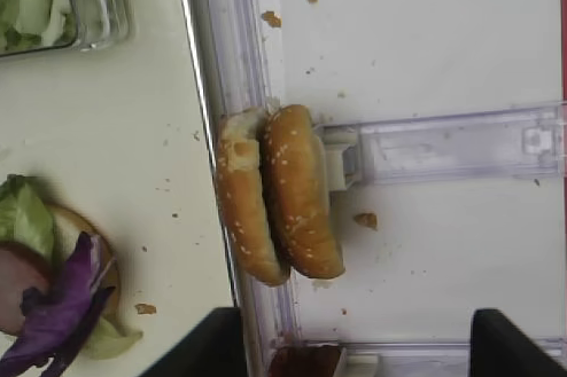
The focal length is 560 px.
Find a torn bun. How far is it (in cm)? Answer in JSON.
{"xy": [293, 169], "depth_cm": 23.2}
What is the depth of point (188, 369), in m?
0.091
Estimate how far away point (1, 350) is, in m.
0.375
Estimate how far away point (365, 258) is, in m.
0.318
